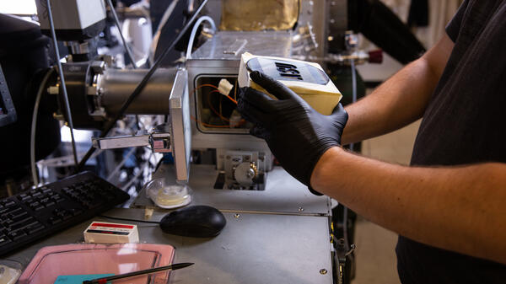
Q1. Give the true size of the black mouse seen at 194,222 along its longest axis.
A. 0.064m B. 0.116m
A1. B

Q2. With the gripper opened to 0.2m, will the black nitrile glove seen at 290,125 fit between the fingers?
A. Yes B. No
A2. A

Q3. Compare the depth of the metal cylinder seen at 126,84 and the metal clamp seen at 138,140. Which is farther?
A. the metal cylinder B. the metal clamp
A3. A

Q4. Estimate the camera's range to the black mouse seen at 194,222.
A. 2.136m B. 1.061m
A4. B

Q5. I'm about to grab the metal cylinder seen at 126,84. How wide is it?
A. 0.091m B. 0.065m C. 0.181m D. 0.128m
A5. A

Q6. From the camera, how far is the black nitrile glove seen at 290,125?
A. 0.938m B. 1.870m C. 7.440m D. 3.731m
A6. A

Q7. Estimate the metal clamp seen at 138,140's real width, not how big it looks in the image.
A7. 0.024m

